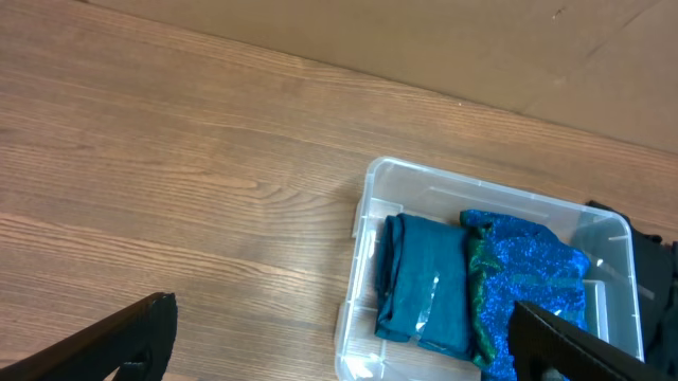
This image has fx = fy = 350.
Align with the container at column 410, row 188: left or right?
A) right
B) left
Answer:
A
Please tell me the depth of the container at column 410, row 188 as seen from the camera.
A) 50.4 cm
B) 77.6 cm
Answer:
A
